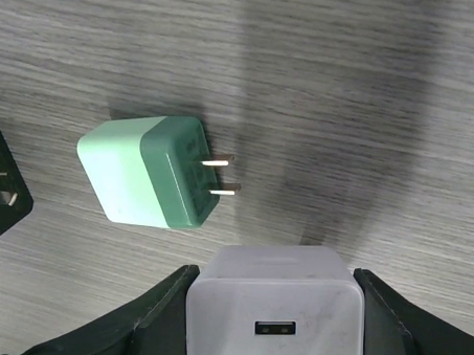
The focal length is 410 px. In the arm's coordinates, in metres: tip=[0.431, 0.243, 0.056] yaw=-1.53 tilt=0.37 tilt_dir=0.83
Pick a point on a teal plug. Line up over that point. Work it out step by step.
Teal plug: at (150, 168)
Going straight down, the gripper lands at: (277, 269)
Gap right in the picture ≈ -0.050 m
Gap up in the picture ≈ 0.030 m
Picture right, in the arm's axes = (cos(yaw), sin(yaw)) = (cos(-1.53), sin(-1.53)) = (0.041, -0.999)
Picture up, in the arm's axes = (-sin(yaw), cos(yaw)) = (0.999, 0.041)
Move = gap right * picture right + gap up * picture up = -0.050 * (0.041, -0.999) + 0.030 * (0.999, 0.041) = (0.028, 0.051) m
Target = tip + move = (0.431, 0.243) + (0.028, 0.051) = (0.459, 0.294) m
Length of the move = sqrt(0.028^2 + 0.051^2) = 0.058 m
Already lined up (within 0.02 m)? 0.058 >= 0.02, so no
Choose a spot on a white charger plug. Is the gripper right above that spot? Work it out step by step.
White charger plug: at (273, 310)
Going straight down, the gripper lands at: (277, 269)
Gap right in the picture ≈ 0.007 m
Gap up in the picture ≈ 0.010 m (as if seen from straight overhead; perspective puts the point's pixel below the landing spot)
Picture right, in the arm's axes = (cos(yaw), sin(yaw)) = (cos(-1.53), sin(-1.53)) = (0.041, -0.999)
Picture up, in the arm's axes = (-sin(yaw), cos(yaw)) = (0.999, 0.041)
Move = gap right * picture right + gap up * picture up = 0.007 * (0.041, -0.999) + 0.010 * (0.999, 0.041) = (0.010, -0.007) m
Target = tip + move = (0.431, 0.243) + (0.010, -0.007) = (0.441, 0.236) m
Length of the move = sqrt(0.010^2 + (-0.007)^2) = 0.012 m
Lined up (within 0.02 m)? 0.012 < 0.02, so yes
